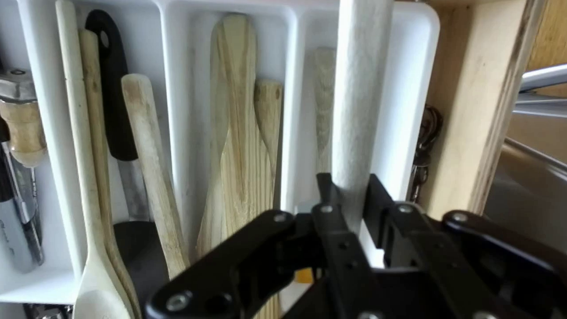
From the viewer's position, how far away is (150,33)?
26.0cm

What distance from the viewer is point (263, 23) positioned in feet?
0.842

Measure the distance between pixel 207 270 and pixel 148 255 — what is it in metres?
0.243

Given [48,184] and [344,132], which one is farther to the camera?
[48,184]

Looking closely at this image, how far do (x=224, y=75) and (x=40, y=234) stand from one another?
0.258 m

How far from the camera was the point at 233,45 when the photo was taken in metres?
0.251

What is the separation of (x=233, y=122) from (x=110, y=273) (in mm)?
158

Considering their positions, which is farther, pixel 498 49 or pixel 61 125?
pixel 61 125

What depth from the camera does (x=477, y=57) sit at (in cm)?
22.4

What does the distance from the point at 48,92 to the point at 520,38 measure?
0.317 metres

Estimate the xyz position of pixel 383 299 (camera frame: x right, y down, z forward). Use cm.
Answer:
(2.2, 3.1, 7.4)

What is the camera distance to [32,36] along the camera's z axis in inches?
8.95

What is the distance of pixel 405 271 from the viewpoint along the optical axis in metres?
0.095

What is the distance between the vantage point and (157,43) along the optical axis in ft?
0.865

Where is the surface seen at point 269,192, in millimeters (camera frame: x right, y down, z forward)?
(-14, 27, 278)

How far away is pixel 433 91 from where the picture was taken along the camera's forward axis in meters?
0.266
